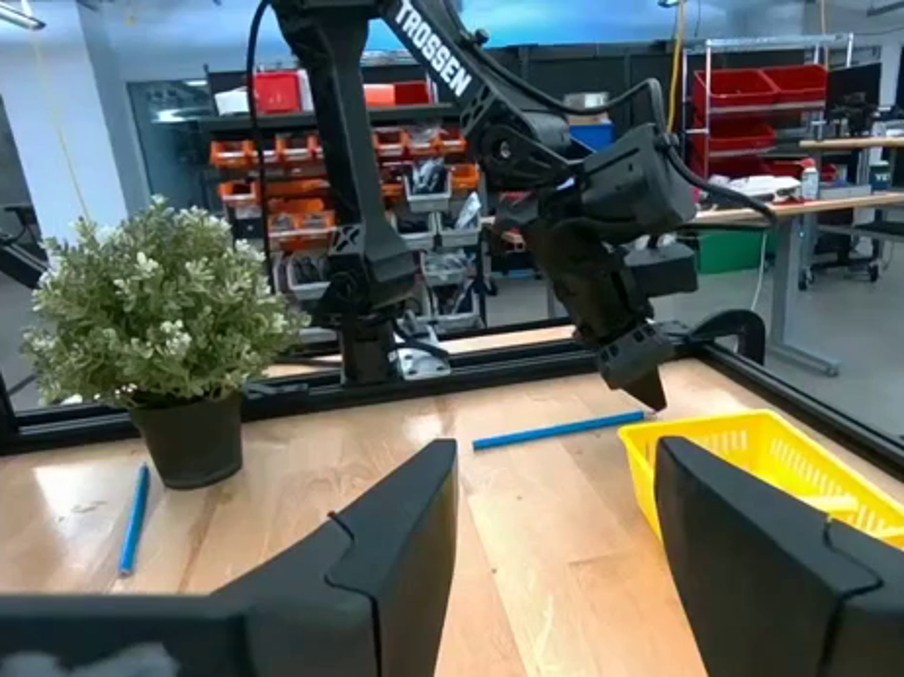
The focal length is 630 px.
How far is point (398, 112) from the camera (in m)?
2.290
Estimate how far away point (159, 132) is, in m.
4.626
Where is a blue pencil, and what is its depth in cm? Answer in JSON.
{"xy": [523, 437], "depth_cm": 55.7}
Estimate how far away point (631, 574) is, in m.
0.378
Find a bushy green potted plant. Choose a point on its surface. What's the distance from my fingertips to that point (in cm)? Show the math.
Where the fingertips would meet: at (556, 461), depth ≈ 10.9 cm
Bushy green potted plant: at (167, 325), depth ≈ 43.1 cm
Ahead = object depth − fingertip depth = 43.1 − 10.9 = 32.2 cm
Right of the fingertips ≈ -23.7 cm
Down from the fingertips ≈ -3.8 cm
Distance = √(ahead² + right² + down²) = √(32.2² + (-23.7)² + (-3.8)²) = 40.2 cm
